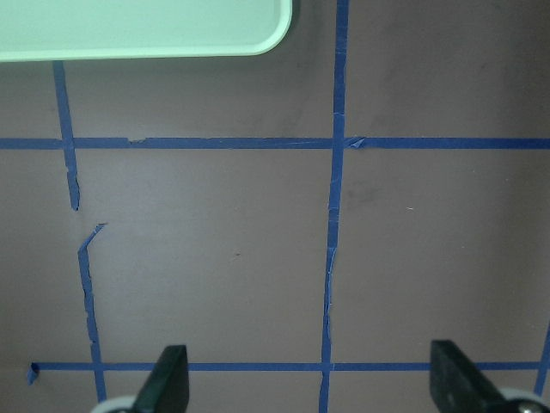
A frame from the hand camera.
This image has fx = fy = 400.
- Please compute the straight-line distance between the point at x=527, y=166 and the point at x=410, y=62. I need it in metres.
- about 0.148 m
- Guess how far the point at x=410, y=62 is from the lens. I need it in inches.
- about 13.5 in
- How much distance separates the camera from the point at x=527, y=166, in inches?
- about 14.5 in
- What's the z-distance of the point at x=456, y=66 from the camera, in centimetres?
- about 34.3 cm
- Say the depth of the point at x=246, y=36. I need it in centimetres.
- about 33.3 cm
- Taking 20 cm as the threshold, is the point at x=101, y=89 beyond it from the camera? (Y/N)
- Y
